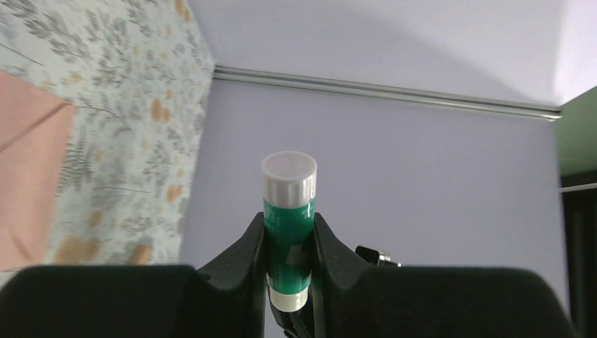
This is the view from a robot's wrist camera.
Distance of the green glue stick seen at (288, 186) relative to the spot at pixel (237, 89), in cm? It's about 81.8 centimeters.
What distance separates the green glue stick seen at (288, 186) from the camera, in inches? The green glue stick seen at (288, 186) sits about 4.2 inches away.
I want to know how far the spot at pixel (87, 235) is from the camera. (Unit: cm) Around 38.0 centimeters.
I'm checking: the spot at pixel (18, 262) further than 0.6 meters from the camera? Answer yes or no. no
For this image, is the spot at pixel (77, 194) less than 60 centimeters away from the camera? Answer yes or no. yes
